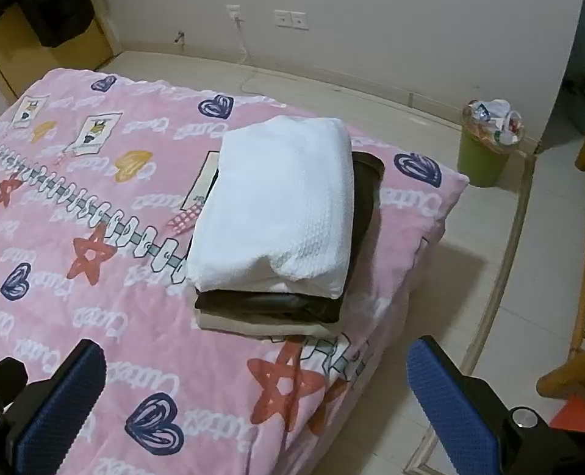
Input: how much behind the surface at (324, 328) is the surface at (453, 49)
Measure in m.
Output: about 0.725 m
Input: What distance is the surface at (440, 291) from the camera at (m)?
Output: about 1.158 m
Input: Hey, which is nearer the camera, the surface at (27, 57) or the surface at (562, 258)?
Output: the surface at (562, 258)
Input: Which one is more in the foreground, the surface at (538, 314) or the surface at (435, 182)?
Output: the surface at (435, 182)
